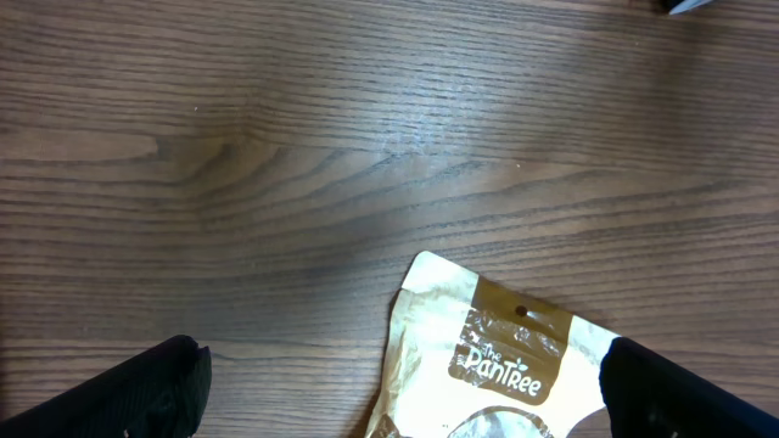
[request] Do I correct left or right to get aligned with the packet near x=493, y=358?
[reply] right
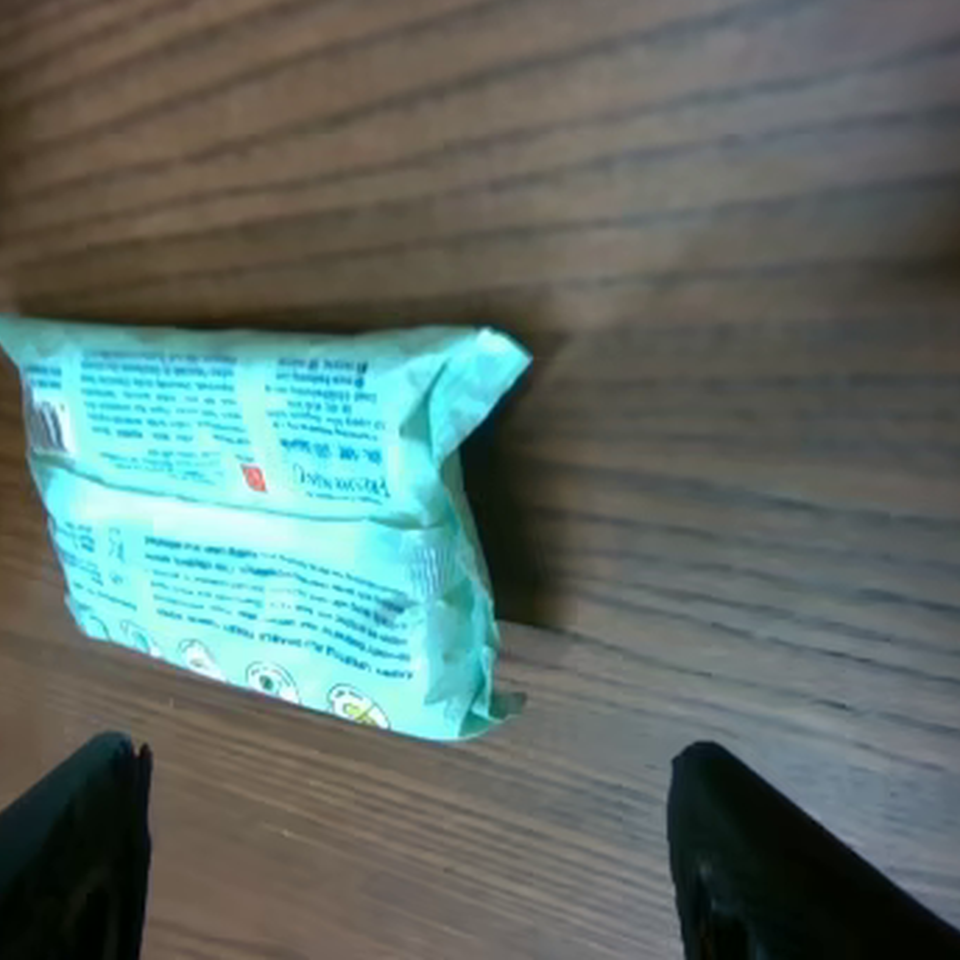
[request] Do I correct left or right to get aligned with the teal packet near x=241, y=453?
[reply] left
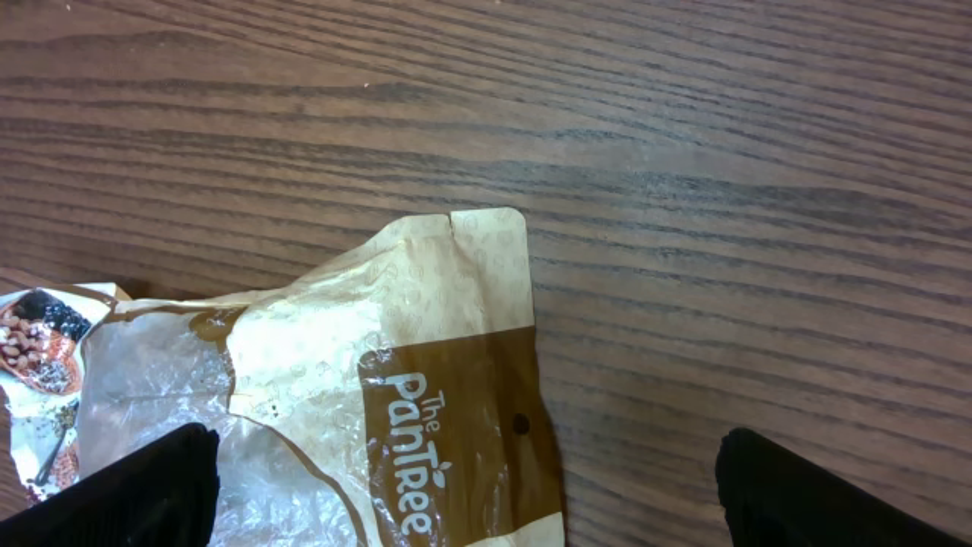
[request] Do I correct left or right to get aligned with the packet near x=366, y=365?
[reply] left
